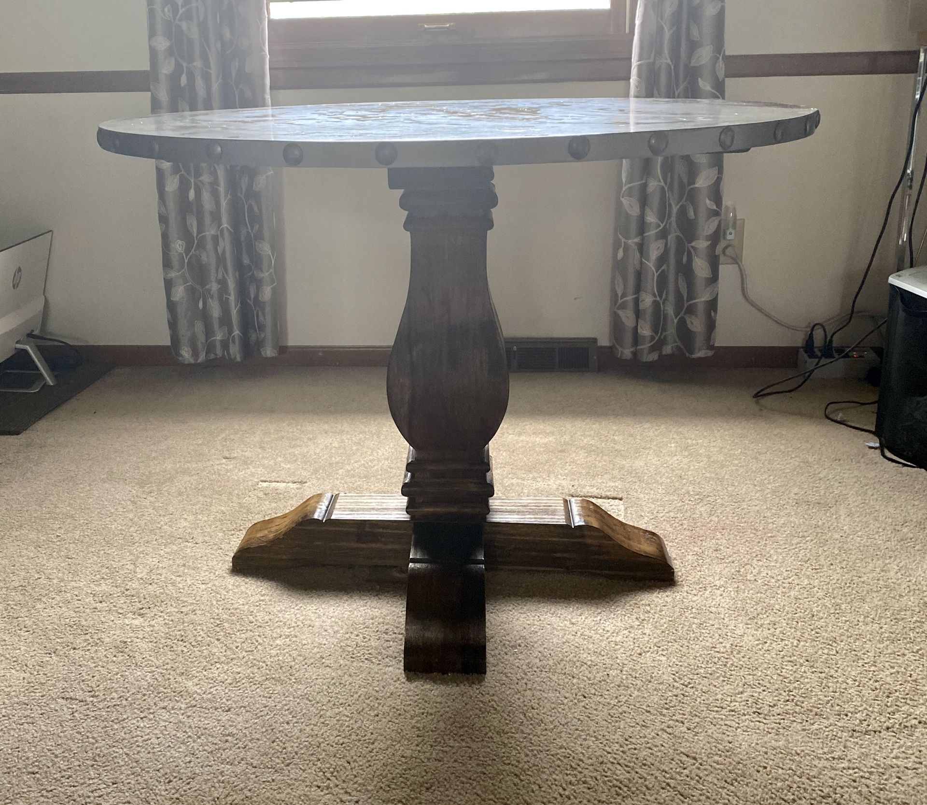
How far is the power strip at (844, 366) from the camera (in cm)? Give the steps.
Opposite edges: (797, 363), (878, 363)
Actual size ~ 24.5 cm
Size in the image = 878 - 797 = 81 px
Focal length ~ 880 px
Depth = focal length * actual size / size in the image = 880 * 24.5 / 81 = 266.2 cm
